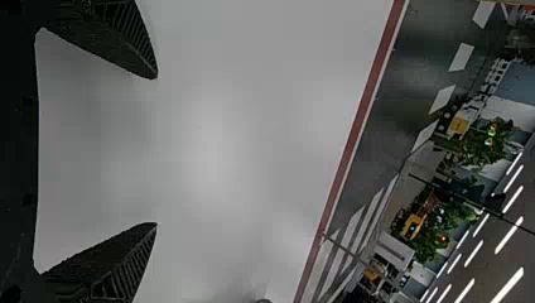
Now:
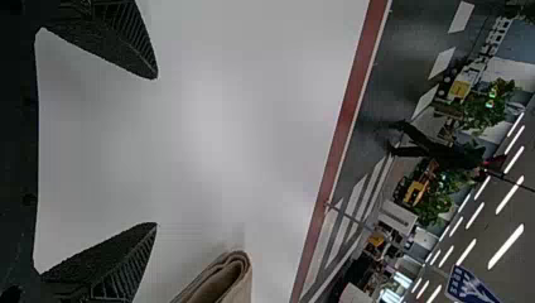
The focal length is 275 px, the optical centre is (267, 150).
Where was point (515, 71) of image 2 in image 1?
[514, 111]
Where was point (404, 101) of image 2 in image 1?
[404, 133]
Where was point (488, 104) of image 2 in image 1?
[487, 141]
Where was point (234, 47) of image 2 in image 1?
[237, 115]
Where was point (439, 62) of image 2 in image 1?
[439, 98]
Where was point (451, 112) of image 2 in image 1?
[450, 148]
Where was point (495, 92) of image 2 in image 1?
[494, 131]
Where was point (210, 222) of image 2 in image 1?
[200, 278]
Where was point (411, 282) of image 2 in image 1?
out of view
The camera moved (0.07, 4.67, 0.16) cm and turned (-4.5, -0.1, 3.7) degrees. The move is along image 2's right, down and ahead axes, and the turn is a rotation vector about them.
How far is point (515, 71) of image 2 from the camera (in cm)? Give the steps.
Match in image 1: (514, 111)
Lens distortion: small
Corrected for the turn = (514, 111) rotated by (4.5, 0.1, -3.7) degrees = (515, 72)
Shift in y = 72 − 71 = 1 px, too small to triangulate
Estimated depth ≈ 941.7 cm
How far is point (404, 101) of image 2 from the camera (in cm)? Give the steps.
Match in image 1: (404, 133)
Lens distortion: small
Corrected for the turn = (404, 133) rotated by (4.5, 0.1, -3.7) degrees = (404, 102)
Shift in y = 102 − 101 = 1 px, too small to triangulate
Estimated depth ≈ 474.7 cm
